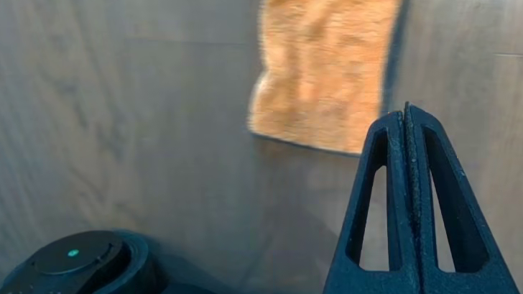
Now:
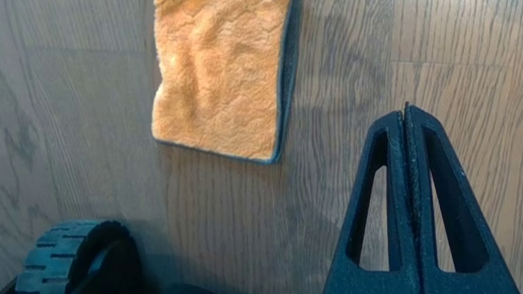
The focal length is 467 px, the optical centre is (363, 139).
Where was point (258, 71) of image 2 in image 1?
[364, 64]
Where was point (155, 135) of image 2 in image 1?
[253, 129]
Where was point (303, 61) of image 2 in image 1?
[409, 54]
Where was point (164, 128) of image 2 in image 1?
[263, 122]
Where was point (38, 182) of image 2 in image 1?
[127, 178]
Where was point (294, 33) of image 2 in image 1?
[403, 25]
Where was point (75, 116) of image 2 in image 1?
[170, 110]
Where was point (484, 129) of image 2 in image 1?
out of view
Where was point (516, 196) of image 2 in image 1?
out of view
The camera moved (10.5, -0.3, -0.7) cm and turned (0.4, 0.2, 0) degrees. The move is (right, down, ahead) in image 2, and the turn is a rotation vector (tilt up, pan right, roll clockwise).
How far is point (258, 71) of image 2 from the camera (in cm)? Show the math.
In image 1: (364, 64)
Lens distortion: small
Corrected for the turn = (364, 64) rotated by (-0.4, -0.2, 0) degrees = (362, 67)
Parallax in x = 362 - 258 = 104 px
Pixels from centre = 362 - 363 = -1 px
Depth = (focal length · move right - pixels from centre · move ahead) / parallax = (467 · 10.5 - (-1) · (-0.7)) / 104 = (4903.5 - 0.7) / 104 = 4902.8 / 104 = 47.1 cm
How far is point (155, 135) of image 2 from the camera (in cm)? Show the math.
In image 1: (253, 129)
Lens distortion: small
Corrected for the turn = (253, 129) rotated by (-0.4, -0.2, 0) degrees = (251, 132)
Parallax in x = 251 - 155 = 96 px
Pixels from centre = 251 - 363 = -112 px
Depth = (focal length · move right - pixels from centre · move ahead) / parallax = (467 · 10.5 - (-112) · (-0.7)) / 96 = (4903.5 - 78.4) / 96 = 4825.1 / 96 = 50.3 cm
